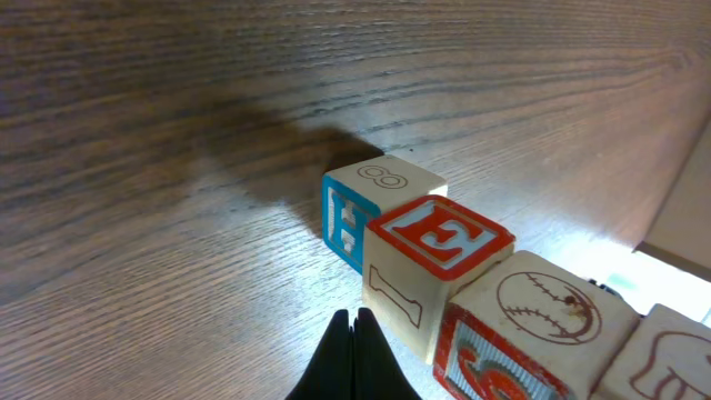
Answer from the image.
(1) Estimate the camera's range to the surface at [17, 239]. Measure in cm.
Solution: 7.9
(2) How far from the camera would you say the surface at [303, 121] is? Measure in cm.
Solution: 11.3
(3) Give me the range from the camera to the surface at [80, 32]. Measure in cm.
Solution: 7.2
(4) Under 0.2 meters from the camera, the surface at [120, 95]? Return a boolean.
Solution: true
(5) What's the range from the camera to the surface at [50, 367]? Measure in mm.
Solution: 94
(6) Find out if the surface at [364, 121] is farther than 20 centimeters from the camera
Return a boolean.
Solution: false
